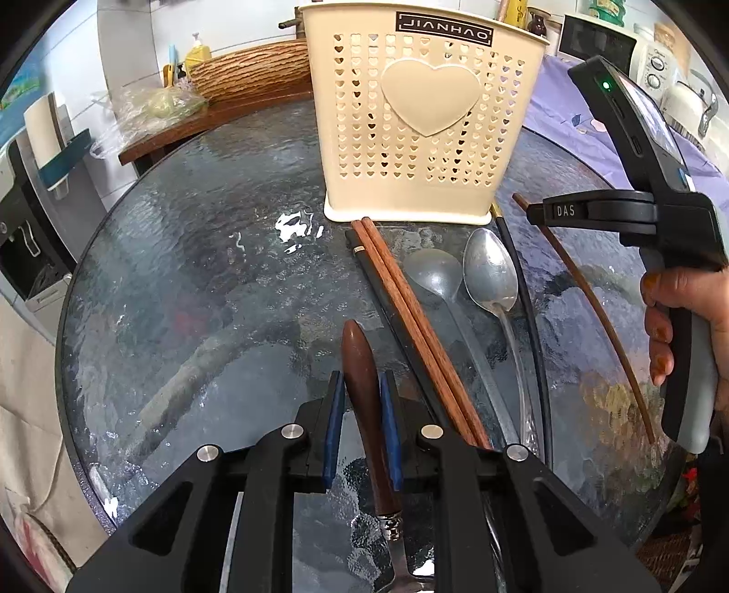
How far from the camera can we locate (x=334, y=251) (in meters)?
0.185

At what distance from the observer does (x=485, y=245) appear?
0.159 meters

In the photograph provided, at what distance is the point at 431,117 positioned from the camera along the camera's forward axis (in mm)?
132

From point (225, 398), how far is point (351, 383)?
68mm

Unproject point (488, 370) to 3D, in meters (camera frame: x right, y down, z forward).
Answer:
(0.064, 0.033, 0.132)

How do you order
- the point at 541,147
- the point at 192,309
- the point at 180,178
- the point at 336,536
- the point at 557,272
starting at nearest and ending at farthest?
1. the point at 336,536
2. the point at 192,309
3. the point at 557,272
4. the point at 180,178
5. the point at 541,147

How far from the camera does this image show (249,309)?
15.8cm

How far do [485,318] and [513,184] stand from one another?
0.197m

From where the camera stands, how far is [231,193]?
236 mm

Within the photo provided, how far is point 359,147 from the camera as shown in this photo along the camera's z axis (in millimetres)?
153

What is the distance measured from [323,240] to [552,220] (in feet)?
0.492

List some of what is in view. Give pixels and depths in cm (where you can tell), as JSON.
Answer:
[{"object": "woven basket", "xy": [254, 69]}, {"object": "plastic bag", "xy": [149, 106]}, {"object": "cream utensil holder", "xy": [424, 118], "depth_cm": 13.3}, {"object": "round glass table", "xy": [205, 273]}]

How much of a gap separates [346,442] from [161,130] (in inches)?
31.12

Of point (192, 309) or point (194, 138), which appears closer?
point (192, 309)

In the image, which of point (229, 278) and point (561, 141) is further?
point (561, 141)

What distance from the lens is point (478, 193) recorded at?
180 millimetres

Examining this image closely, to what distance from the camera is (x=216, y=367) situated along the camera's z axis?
13.6 centimetres

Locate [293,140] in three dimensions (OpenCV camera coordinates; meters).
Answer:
(-0.091, -0.215, 0.309)
